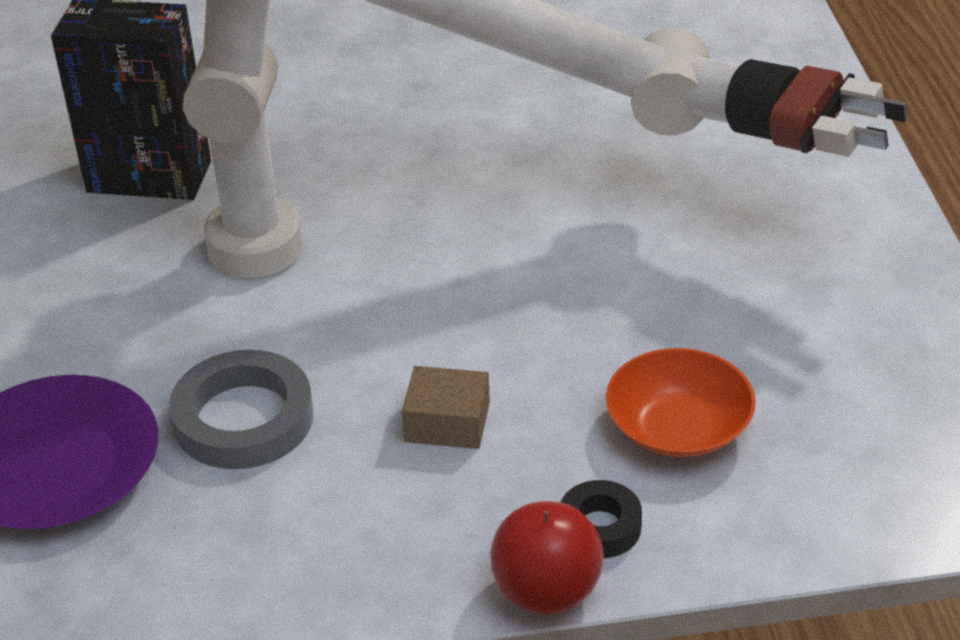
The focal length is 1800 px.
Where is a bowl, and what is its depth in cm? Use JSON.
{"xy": [680, 401], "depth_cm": 145.8}
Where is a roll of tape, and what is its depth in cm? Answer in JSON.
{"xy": [613, 504], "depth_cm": 136.5}
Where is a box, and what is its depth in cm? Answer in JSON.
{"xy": [131, 97], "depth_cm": 161.6}
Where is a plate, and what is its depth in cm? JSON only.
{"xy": [70, 448], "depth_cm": 144.0}
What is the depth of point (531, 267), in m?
1.597
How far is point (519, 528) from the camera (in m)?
1.270
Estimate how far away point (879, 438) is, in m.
1.425
